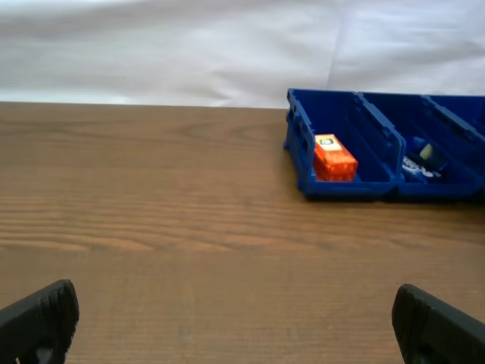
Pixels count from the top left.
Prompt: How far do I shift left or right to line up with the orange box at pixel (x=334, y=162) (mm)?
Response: 103 right

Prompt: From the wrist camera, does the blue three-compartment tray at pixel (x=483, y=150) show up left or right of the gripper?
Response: right

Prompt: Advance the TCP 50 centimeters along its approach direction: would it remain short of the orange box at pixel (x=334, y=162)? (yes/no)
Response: No

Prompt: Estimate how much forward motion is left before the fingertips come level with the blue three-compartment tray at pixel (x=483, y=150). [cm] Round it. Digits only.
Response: 28

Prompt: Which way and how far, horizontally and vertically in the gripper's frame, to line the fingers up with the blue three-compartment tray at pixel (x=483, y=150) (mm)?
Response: 263 right, 53 down

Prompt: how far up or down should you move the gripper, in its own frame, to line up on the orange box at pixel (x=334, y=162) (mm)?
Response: 72 down

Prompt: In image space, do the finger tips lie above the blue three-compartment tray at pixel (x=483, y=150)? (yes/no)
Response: No

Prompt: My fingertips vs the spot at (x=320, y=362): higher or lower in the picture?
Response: Higher

